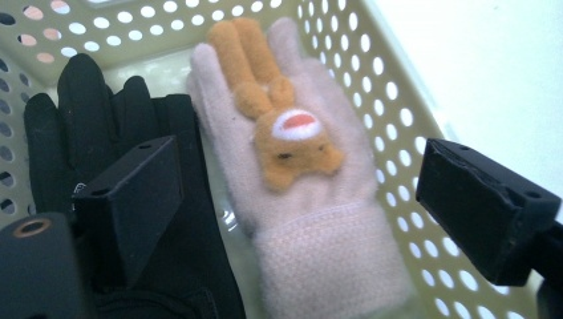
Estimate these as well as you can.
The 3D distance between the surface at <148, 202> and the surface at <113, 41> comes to 6.6 inches.
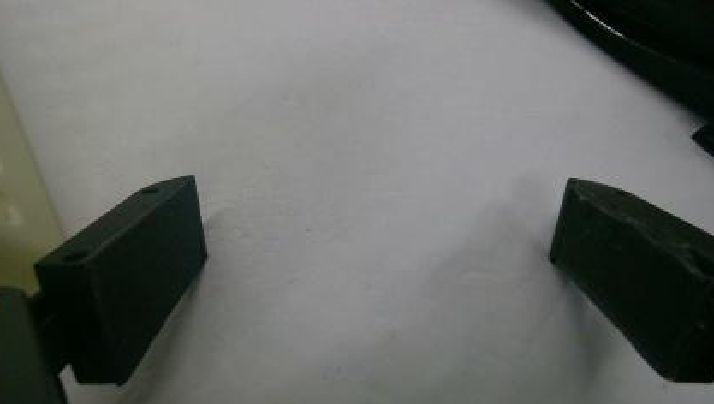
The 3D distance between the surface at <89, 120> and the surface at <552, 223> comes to 5.5 inches.
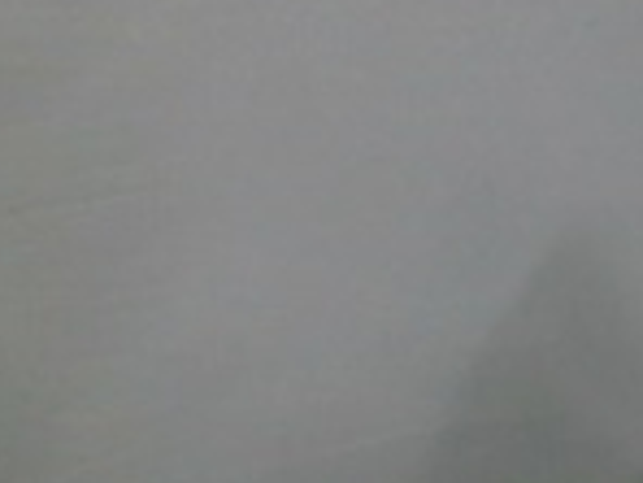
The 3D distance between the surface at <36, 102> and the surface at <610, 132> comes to 3.0 inches.
